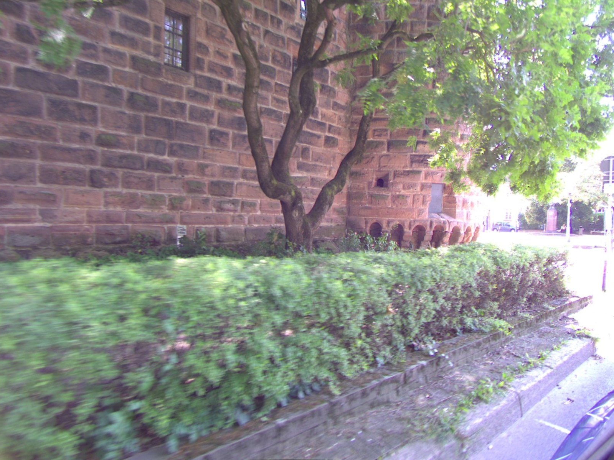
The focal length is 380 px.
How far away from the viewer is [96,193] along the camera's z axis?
759 centimetres

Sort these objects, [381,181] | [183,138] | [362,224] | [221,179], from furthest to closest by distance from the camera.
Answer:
[381,181], [362,224], [221,179], [183,138]

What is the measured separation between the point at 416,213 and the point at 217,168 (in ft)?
21.9

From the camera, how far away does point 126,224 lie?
807 centimetres

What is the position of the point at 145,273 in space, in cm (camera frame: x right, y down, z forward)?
(-294, 76, 684)

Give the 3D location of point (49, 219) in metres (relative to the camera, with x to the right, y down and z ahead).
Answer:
(-4.88, -0.20, 7.05)

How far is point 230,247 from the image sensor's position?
967cm

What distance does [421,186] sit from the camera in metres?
12.5

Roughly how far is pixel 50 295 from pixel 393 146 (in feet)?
33.6

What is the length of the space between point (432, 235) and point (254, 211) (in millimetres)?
6452

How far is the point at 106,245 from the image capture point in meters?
7.81

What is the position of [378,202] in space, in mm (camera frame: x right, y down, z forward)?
(2349, -866, 12616)

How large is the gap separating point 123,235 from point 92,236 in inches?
23.6

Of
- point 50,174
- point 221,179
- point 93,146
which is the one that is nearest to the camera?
point 50,174

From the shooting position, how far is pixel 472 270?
3890 millimetres

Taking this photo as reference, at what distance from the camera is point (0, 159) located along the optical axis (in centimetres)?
654

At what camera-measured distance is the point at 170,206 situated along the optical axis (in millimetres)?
8649

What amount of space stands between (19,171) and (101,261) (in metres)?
2.16

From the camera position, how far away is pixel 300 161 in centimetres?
1131

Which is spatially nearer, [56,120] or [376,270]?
[56,120]

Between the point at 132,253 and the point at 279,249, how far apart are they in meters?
3.10

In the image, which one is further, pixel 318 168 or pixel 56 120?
pixel 318 168

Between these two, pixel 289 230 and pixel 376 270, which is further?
pixel 376 270
